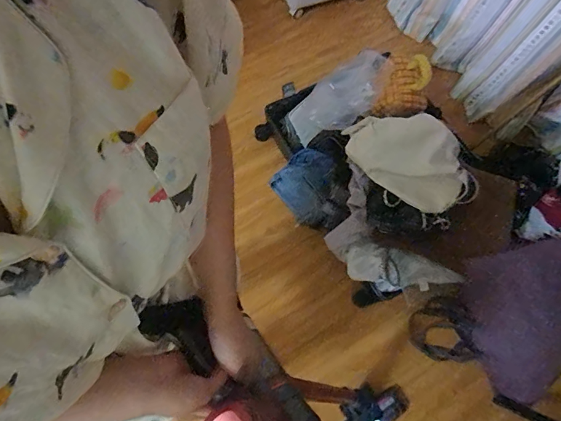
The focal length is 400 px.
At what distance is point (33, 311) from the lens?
0.727 feet

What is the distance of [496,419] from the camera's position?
4.085 ft

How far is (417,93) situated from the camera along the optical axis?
1.486 m

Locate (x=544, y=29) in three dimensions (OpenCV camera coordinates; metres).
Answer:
(0.843, -0.581, 1.345)

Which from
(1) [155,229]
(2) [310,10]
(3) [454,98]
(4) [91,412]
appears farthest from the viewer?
(2) [310,10]

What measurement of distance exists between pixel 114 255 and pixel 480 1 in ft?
5.816

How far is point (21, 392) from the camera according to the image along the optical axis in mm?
229

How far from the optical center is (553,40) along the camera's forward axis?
1.331 metres

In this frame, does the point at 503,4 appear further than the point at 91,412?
Yes

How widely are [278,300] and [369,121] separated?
0.681 meters

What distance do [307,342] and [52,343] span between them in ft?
3.941

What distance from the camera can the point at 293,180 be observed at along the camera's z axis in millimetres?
1373

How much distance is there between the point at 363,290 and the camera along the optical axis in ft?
4.513

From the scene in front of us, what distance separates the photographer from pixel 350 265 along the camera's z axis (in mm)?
1299

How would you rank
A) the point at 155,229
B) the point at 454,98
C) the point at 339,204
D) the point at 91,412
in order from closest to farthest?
the point at 155,229 < the point at 91,412 < the point at 339,204 < the point at 454,98

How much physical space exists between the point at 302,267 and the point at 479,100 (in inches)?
38.61

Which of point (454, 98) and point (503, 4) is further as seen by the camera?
point (454, 98)

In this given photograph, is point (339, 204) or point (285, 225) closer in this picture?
point (339, 204)

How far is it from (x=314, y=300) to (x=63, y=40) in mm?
1312

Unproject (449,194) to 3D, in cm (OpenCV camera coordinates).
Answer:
(49.3, -4.7, 121.2)

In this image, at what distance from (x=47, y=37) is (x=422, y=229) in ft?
3.998

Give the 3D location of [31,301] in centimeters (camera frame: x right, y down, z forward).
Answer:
(-14.0, 5.1, 21.6)

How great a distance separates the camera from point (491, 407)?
1.261m
